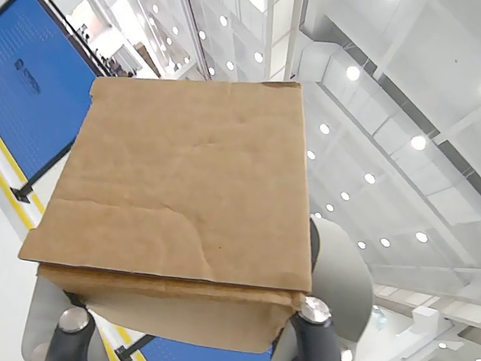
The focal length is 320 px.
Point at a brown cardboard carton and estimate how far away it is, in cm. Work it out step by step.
Pixel: (177, 218)
Endpoints: (45, 211), (308, 218)
Span in pixels = sqrt((308 - 45)**2 + (218 - 211)**2) = 263 px
True span ~ 7.7 cm
Depth = focal length * true span / span in pixels = 320 * 7.7 / 263 = 9.4 cm
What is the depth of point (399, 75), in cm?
313.6
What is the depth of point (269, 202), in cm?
9.3
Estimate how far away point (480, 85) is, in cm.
249.2
